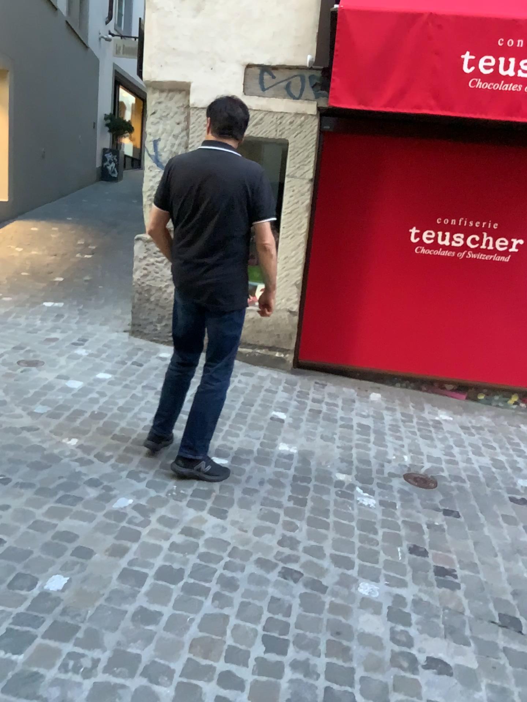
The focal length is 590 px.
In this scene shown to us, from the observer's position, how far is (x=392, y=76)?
3.46 meters

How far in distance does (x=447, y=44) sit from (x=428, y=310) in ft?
6.39

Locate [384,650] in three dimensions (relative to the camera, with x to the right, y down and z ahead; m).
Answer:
(0.39, 0.98, 1.87)

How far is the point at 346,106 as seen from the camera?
3.53m

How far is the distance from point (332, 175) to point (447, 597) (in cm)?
324

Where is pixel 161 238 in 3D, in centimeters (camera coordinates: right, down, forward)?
(-46, -48, 271)

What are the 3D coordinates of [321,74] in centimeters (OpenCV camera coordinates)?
(41, -190, 416)

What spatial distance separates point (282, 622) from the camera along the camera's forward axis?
191cm

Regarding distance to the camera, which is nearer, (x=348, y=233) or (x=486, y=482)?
(x=486, y=482)

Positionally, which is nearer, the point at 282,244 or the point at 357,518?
the point at 357,518

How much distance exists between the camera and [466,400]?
464cm

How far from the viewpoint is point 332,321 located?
477cm

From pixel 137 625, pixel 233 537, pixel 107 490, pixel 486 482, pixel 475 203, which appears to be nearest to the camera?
pixel 137 625

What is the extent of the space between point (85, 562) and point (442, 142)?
376 centimetres

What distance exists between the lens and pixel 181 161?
2.53 meters

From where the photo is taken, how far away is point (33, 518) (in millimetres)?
2260

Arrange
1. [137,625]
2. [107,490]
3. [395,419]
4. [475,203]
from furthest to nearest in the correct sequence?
[475,203]
[395,419]
[107,490]
[137,625]

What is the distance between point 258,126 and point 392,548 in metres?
3.17

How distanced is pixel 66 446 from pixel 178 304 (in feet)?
2.99

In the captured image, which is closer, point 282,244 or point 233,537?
point 233,537

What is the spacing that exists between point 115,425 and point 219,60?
108 inches

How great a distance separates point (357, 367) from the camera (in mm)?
4812

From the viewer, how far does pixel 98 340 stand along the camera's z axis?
179 inches
